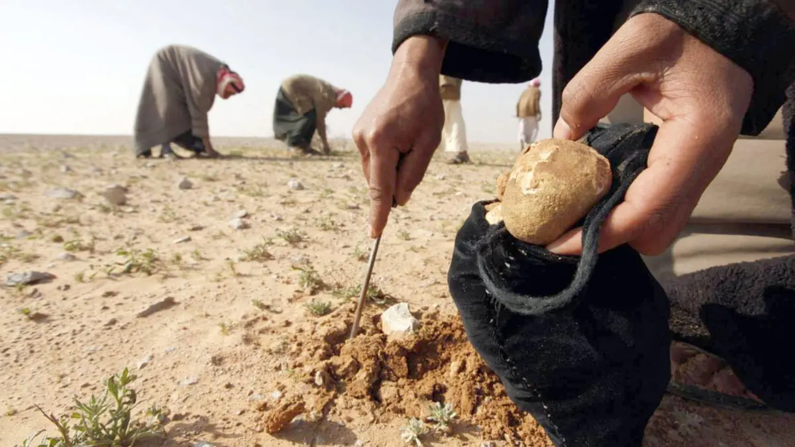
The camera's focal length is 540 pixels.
The z-distance from the camera to the sandal at (709, 380) is 62cm.
From the viewpoint of this photo, the scattered pebble at (27, 277) is 82cm away.
The spot at (707, 24) lies at roughly 37cm from the camera.
The z-distance from the camera to the spot at (477, 58) is 59cm.
